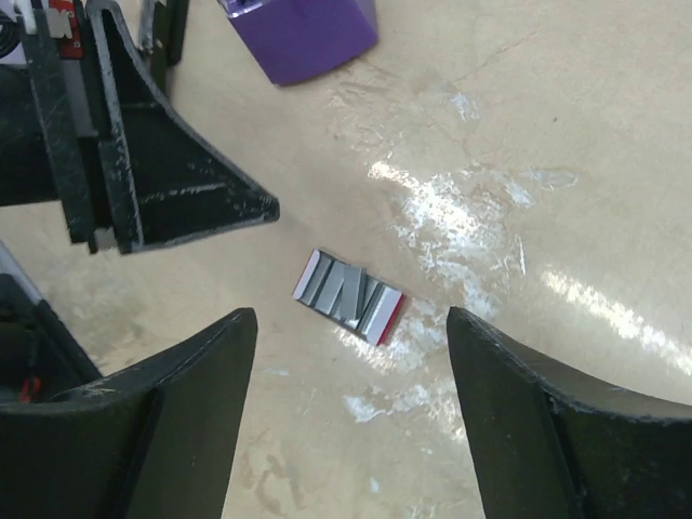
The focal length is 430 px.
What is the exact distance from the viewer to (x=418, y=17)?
0.305 meters

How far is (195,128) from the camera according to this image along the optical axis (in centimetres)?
37.9

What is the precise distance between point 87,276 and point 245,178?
0.923 feet

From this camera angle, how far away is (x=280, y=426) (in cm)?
30.0

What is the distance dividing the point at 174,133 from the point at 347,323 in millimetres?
158

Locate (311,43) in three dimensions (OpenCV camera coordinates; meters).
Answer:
(-0.030, -0.158, 0.301)

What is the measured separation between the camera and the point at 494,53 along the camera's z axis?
278mm

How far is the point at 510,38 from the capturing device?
0.903 ft

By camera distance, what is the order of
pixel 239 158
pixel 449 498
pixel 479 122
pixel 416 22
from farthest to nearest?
pixel 239 158 > pixel 416 22 > pixel 479 122 > pixel 449 498

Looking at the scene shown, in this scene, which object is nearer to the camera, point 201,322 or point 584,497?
point 584,497

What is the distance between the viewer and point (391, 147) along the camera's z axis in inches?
11.73

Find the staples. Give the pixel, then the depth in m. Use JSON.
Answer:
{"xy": [348, 295], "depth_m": 0.284}

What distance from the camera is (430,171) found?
28.4cm

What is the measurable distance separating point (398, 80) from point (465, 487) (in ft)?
0.887

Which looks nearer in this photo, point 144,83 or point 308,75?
point 144,83

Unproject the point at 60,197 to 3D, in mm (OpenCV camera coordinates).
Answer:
(-113, -26, 161)

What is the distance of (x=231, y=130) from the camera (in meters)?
0.361

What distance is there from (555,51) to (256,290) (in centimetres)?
26.0
